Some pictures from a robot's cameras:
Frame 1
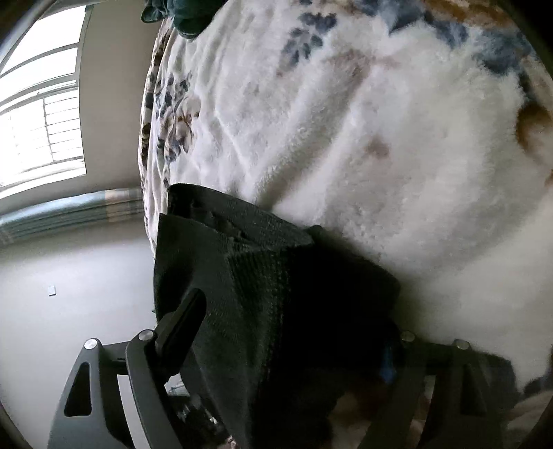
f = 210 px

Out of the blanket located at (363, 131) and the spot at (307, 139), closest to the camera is the blanket located at (363, 131).
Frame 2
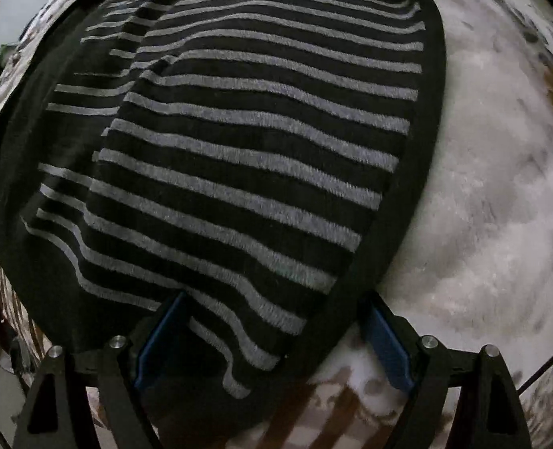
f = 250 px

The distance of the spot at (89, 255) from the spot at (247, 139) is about 101 mm.
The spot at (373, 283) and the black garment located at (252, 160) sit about 71 mm from each other.
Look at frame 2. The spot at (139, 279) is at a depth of 108 mm.
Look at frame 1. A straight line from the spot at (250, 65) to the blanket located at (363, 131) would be 100 mm long.
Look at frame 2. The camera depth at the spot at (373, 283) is 90 mm.
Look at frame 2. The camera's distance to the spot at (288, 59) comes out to 101 mm.
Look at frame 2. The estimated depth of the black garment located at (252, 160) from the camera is 100 mm.
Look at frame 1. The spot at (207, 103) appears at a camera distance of 165 mm.
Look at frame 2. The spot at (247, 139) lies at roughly 101 mm from the camera.
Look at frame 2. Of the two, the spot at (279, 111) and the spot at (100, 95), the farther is the spot at (100, 95).
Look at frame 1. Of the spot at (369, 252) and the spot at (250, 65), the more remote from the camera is the spot at (250, 65).
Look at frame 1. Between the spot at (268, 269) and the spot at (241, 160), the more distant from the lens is the spot at (241, 160).
